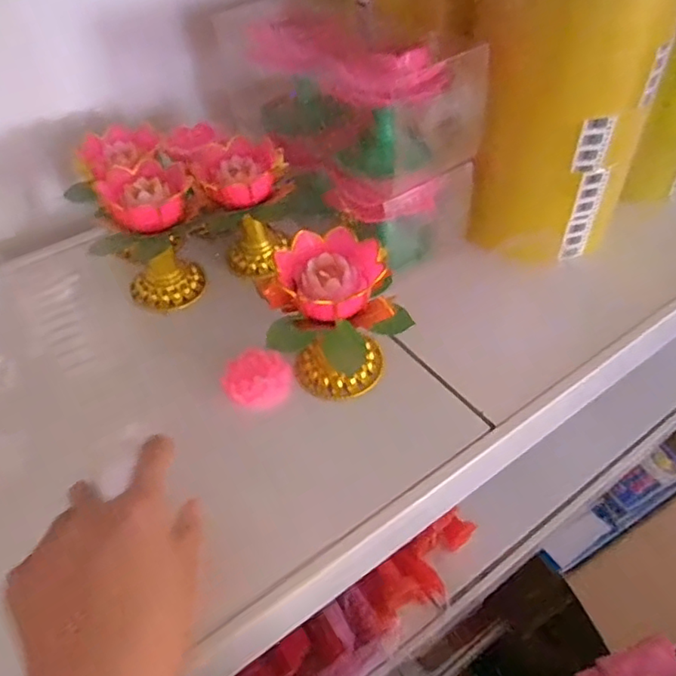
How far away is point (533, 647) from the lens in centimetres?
84.0

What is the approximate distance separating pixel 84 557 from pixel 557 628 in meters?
0.765

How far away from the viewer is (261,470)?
413mm

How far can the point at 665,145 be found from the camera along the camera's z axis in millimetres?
512

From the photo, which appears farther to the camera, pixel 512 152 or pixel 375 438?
pixel 512 152

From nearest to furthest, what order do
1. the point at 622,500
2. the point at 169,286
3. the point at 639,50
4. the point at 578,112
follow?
1. the point at 639,50
2. the point at 578,112
3. the point at 169,286
4. the point at 622,500

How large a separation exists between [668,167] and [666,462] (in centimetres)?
52.4

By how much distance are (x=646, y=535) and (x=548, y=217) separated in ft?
1.994

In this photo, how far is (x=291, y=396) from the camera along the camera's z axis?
42.6 cm

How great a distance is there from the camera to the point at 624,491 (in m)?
0.875

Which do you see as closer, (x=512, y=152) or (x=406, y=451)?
(x=406, y=451)

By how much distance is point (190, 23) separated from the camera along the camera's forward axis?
52.4 cm

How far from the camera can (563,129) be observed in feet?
1.475

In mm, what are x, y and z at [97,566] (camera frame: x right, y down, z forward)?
(-99, 93, 243)

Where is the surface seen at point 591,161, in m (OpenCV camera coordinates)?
(0.190, -0.133, 0.431)

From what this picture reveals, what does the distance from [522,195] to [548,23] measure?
0.132 m

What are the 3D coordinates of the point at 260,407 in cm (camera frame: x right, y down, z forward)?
(-5.6, 4.9, 41.9)

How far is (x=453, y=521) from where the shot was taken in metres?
0.681

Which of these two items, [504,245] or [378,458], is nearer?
[378,458]

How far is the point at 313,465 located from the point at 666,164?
42.2cm

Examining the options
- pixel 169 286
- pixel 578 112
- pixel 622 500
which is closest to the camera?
pixel 578 112

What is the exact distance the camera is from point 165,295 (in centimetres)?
48.5

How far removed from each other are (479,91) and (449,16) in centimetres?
7.5
